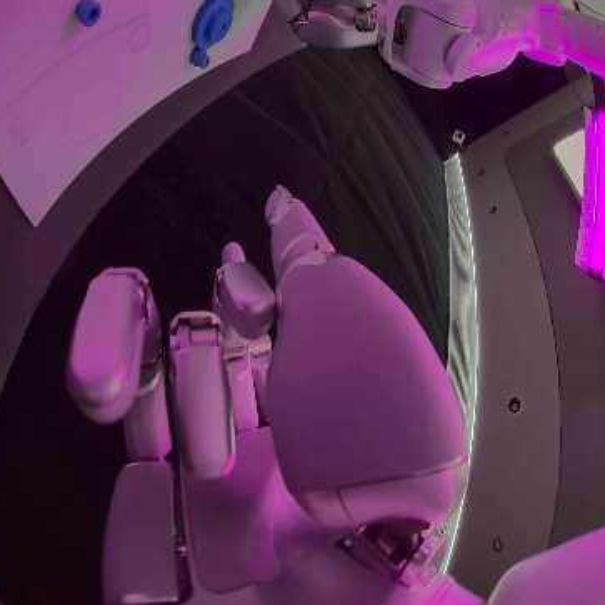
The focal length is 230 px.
**Depth estimate for the spot at pixel [189, 79], please. Answer in a sentence.**
Its depth is about 0.210 m.

**Determine whether the spot at pixel [449, 309] is located at a distance greater than 1 m from the camera. Return a boolean.**
true

**nearer the camera? the spot at pixel [335, 90] or the spot at pixel [325, 187]
Answer in a sentence.**
The spot at pixel [325, 187] is closer to the camera.

**Who is nearer to the camera, the spot at pixel [347, 240] or the spot at pixel [394, 232]? Tell me briefly.**
The spot at pixel [347, 240].

**what is distance of the spot at pixel [422, 314] to the camera
Tell me briefly.**
Depth: 1.110 m.

